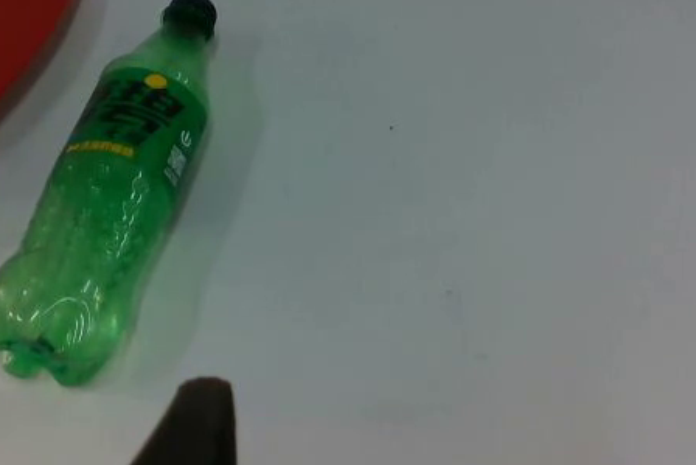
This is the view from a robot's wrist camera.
| distance between the bottle at x=58, y=307 and the cap at x=190, y=8 | 0.212 meters |
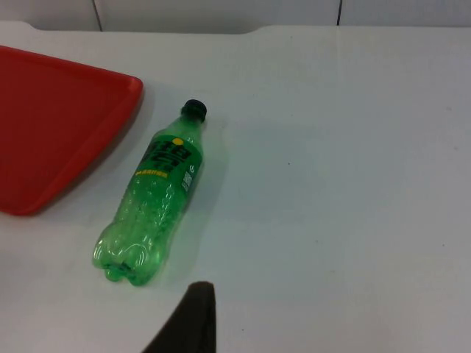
| distance between the cap at x=193, y=108 and the bottle at x=131, y=248 | 0.210 meters |
